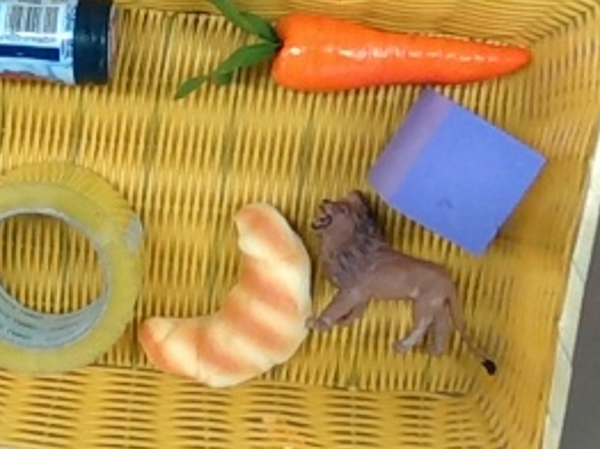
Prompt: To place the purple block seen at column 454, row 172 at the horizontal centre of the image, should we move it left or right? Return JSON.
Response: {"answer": "left"}

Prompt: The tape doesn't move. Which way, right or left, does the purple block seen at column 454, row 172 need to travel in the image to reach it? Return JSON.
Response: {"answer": "left"}

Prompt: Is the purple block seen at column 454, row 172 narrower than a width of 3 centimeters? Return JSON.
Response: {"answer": false}

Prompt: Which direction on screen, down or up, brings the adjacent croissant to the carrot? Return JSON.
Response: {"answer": "up"}

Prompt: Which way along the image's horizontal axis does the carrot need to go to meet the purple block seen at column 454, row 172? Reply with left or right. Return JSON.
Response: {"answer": "right"}

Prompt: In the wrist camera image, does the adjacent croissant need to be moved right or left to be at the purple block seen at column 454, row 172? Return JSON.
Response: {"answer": "right"}

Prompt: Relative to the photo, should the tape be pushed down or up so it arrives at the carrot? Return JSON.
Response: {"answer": "up"}

